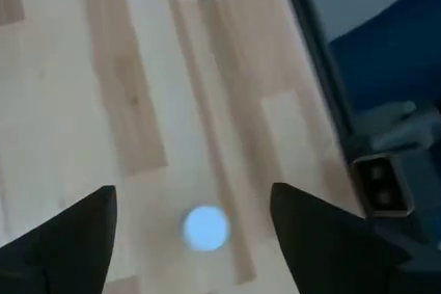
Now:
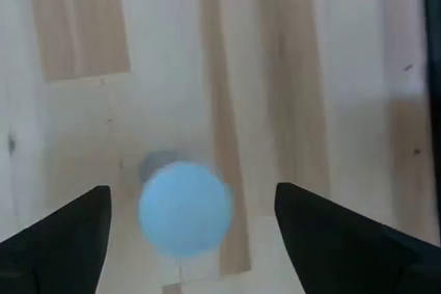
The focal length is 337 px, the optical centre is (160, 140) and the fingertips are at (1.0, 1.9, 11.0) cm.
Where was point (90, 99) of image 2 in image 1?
[148, 183]
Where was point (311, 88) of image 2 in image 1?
[272, 162]
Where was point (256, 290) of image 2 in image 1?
out of view
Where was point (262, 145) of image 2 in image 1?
[248, 198]
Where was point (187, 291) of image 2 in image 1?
out of view
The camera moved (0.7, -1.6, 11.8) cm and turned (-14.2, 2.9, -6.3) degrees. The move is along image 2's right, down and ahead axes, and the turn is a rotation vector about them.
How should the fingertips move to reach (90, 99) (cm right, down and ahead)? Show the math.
In image 1: (148, 183)
Lens distortion: small
With the camera's turn undone = (148, 183) rotated by (14.2, -2.9, 6.3) degrees = (131, 97)
Shift in x = 131 - 90 = 41 px
Pixels from centre = 131 - 160 = -29 px
Depth = (focal length × move right - pixels from centre × move ahead) / shift = (337 × 0.7 - (-29) × 11.8) / 41 = (235.9 - (-342.2)) / 41 = 578.1 / 41 = 14.1 cm
Right of the camera = (x - centre x) × depth / focal length = (90 - 160) × 14.1 / 337 = -2.9 cm
Down from the camera = (y - centre y) × depth / focal length = (99 - 140) × 14.1 / 337 = -1.7 cm
From the fingertips = (right, down, depth) - fingertips = (-2.9, -1.7, 14.1) - (1.0, 1.9, 11.0) = (-3.9, -3.6, 3.1) cm
Between the fingers? no
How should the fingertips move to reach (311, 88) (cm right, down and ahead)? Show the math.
In image 1: (272, 162)
Lens distortion: small
With the camera's turn undone = (272, 162) rotated by (14.2, -2.9, 6.3) degrees = (256, 90)
Shift in x = 256 - 311 = -55 px
Pixels from centre = 256 - 160 = 96 px
Depth = (focal length × move right - pixels from centre × move ahead) / shift = (337 × 0.7 - 96 × 11.8) / (-55) = (235.9 - 1132.8) / (-55) = -896.9 / (-55) = 16.3 cm
Right of the camera = (x - centre x) × depth / focal length = (311 - 160) × 16.3 / 337 = 7.3 cm
Down from the camera = (y - centre y) × depth / focal length = (88 - 140) × 16.3 / 337 = -2.5 cm
From the fingertips = (right, down, depth) - fingertips = (7.3, -2.5, 16.3) - (1.0, 1.9, 11.0) = (6.3, -4.4, 5.3) cm
Between the fingers? no
